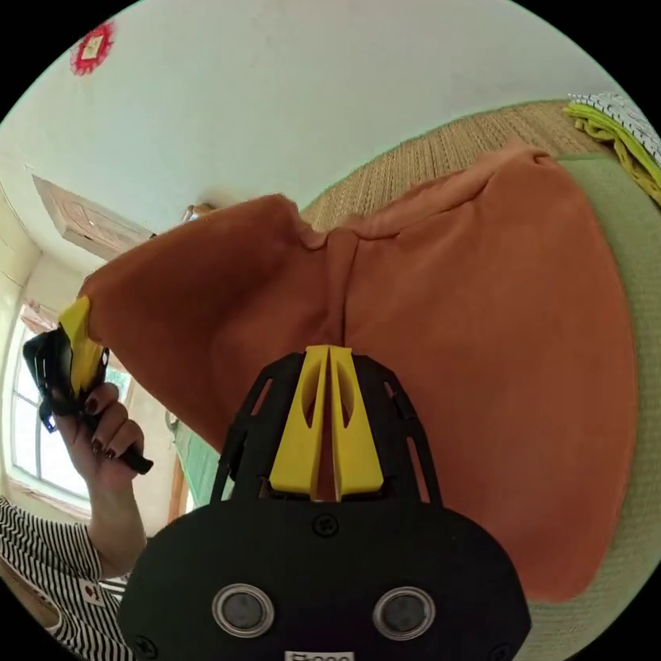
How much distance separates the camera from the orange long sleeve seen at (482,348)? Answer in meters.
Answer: roughly 0.153 m
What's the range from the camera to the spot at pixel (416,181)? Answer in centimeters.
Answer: roughly 34.1 cm
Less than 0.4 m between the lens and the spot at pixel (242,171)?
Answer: no
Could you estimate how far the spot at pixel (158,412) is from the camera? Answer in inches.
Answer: roughly 85.7 in
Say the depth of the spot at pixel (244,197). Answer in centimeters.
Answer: roughly 69.7 cm
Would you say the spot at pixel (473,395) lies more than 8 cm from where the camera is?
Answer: yes
